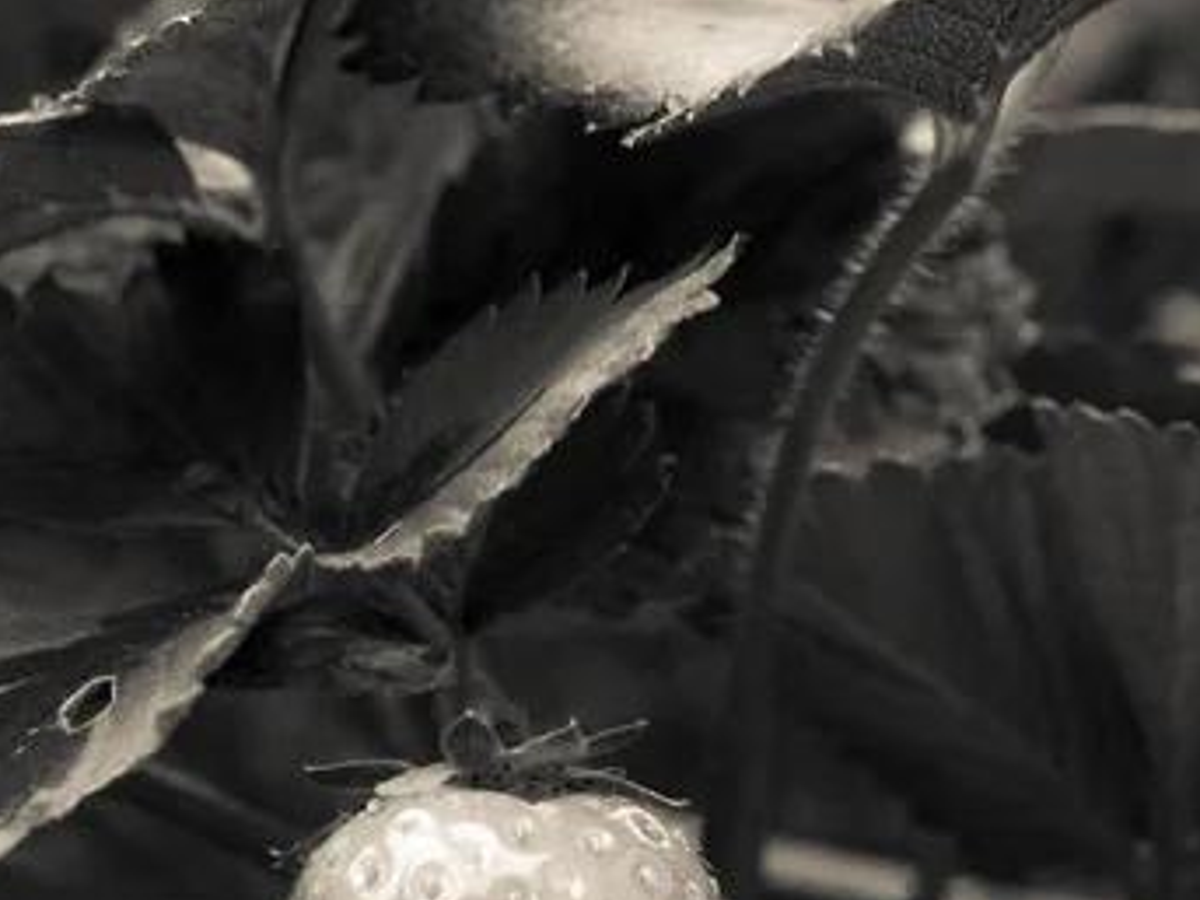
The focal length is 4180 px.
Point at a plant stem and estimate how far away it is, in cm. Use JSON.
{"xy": [788, 506], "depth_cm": 30.5}
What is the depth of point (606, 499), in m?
0.291
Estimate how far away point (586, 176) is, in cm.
31.5
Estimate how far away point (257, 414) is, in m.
0.308
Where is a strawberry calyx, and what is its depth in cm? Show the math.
Location: (505, 765)
Edges: (309, 768), (683, 800)
Apparent size = √((683 - 309)² + (800 - 768)²) = 375 px
Actual size ≈ 2.4 cm
Distance = focal length × actual size / apparent size = 4180 × 2.4 / 375 = 26.8 cm
